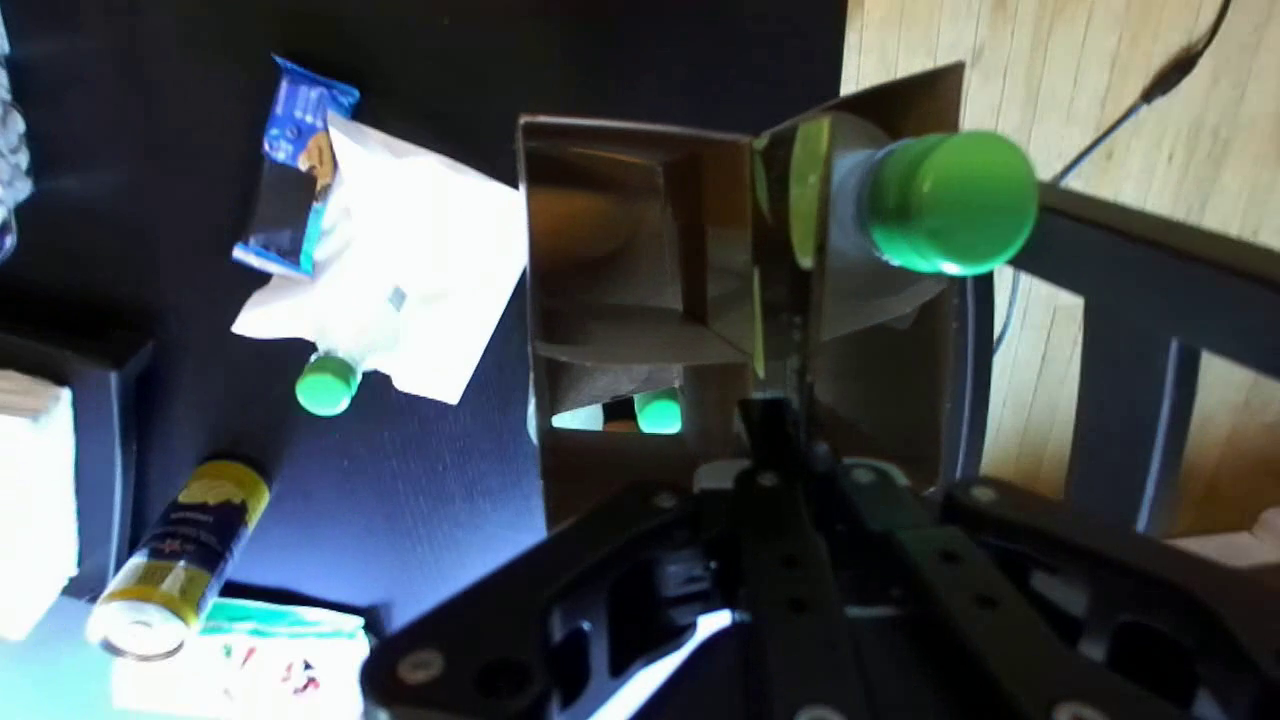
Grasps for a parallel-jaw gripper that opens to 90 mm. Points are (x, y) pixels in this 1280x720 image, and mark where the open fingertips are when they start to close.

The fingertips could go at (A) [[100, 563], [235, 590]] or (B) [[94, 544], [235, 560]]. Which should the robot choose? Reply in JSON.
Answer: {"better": "A", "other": "slips"}

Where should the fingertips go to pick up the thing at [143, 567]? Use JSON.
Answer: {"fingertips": [[98, 570], [225, 616]]}

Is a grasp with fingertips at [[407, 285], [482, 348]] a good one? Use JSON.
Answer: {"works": false, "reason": "finger_hits_object"}

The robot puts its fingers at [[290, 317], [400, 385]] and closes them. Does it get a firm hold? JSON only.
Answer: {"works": true}

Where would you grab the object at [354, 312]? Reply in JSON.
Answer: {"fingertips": [[282, 356], [390, 389]]}

